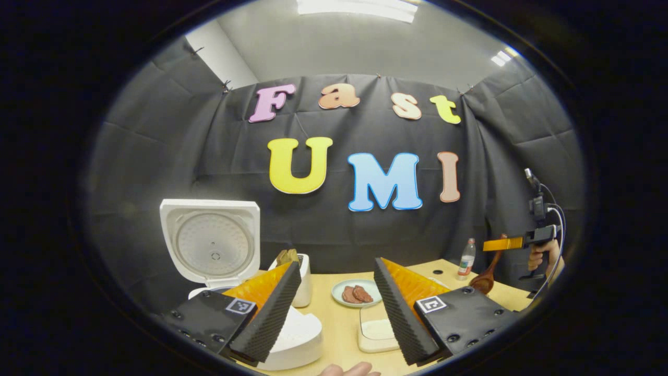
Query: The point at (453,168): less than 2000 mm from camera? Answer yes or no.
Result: yes
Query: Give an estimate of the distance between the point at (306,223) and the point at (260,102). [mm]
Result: It's about 965 mm.
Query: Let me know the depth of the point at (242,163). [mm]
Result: I'd estimate 840 mm.
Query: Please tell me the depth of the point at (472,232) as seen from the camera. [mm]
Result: 690 mm or so.
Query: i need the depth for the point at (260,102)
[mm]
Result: The depth is 914 mm.
